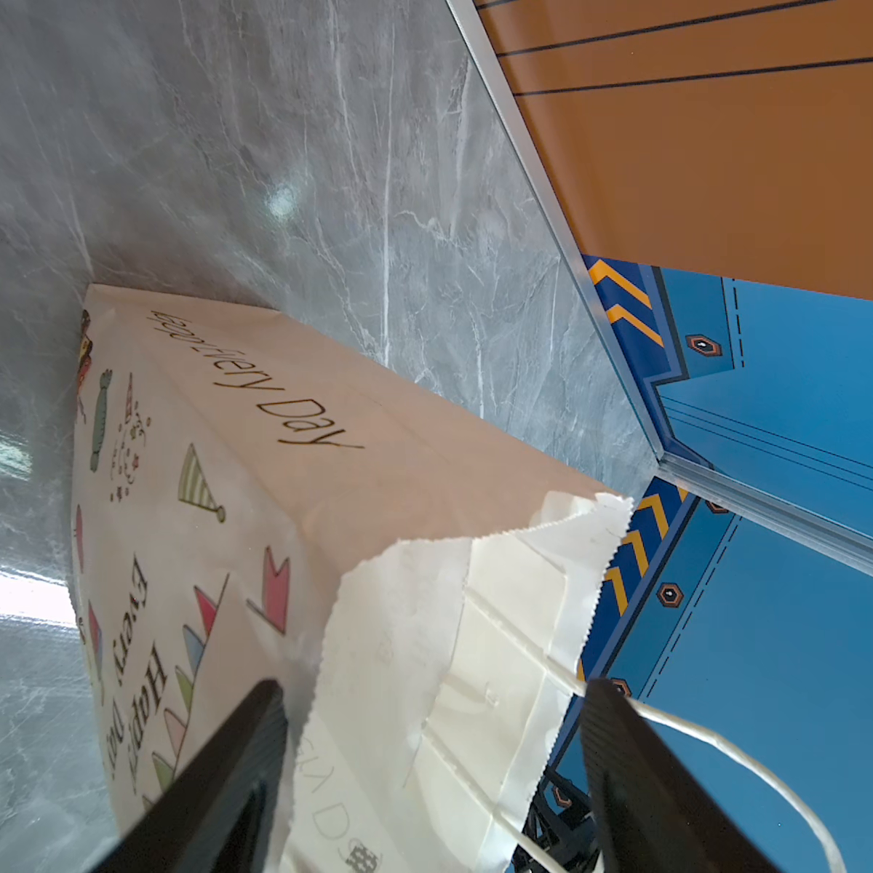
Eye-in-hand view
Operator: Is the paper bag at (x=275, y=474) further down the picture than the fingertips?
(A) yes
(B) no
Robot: (B) no
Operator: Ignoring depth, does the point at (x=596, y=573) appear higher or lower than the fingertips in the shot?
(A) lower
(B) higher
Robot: (B) higher
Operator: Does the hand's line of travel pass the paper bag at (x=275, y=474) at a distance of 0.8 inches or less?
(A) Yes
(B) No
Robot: (B) No
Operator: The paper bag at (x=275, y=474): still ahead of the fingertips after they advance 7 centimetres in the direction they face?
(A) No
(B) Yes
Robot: (A) No
